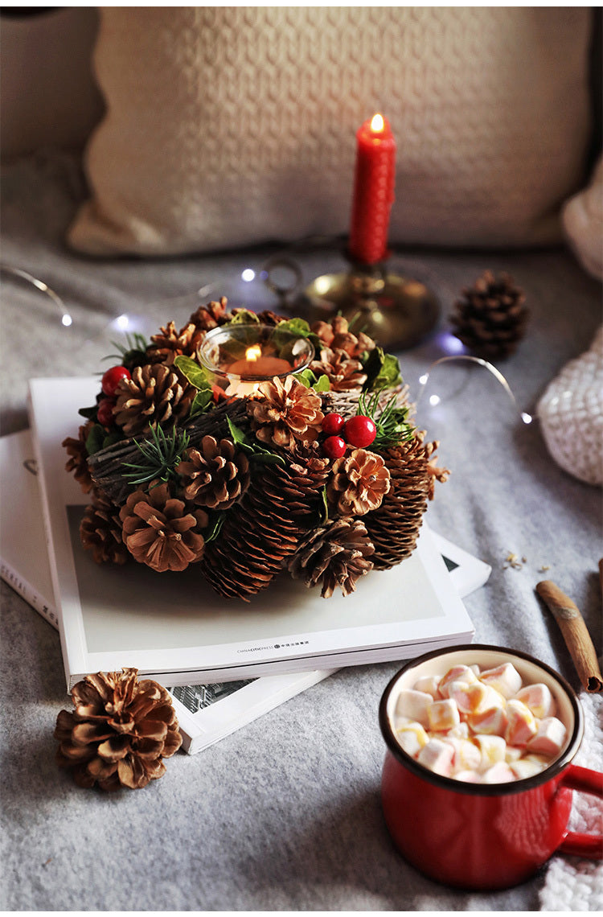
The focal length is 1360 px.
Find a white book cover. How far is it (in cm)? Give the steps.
Pixel: (203, 618)
Endpoints: (48, 544), (466, 640)
Size in pixels = √((466 − 48)² + (640 − 544)²) = 429 px
True size ≈ 22.6 cm
Depth = focal length × true size / size in pixels = 1360 × 22.6 / 429 = 71.6 cm
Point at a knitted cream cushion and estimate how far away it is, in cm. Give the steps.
Pixel: (303, 113)
Endpoints: (91, 138), (585, 109)
Size in pixels = √((585 − 91)² + (138 − 109)²) = 495 px
True size ≈ 37.5 cm
Depth = focal length × true size / size in pixels = 1360 × 37.5 / 495 = 103.0 cm
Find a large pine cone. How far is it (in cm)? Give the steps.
Pixel: (258, 534)
Endpoints: (220, 594), (314, 470)
Size in pixels = √((314 − 220)² + (594 − 470)²) = 156 px
True size ≈ 7.9 cm
Depth = focal length × true size / size in pixels = 1360 × 7.9 / 156 = 68.9 cm
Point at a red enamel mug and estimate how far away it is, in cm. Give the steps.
Pixel: (484, 811)
Endpoints: (458, 647), (502, 888)
Size in pixels = √((502 − 458)² + (888 − 647)²) = 245 px
True size ≈ 10.9 cm
Depth = focal length × true size / size in pixels = 1360 × 10.9 / 245 = 60.5 cm
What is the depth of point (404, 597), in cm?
73.4
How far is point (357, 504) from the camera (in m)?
0.678
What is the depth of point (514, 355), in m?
1.003
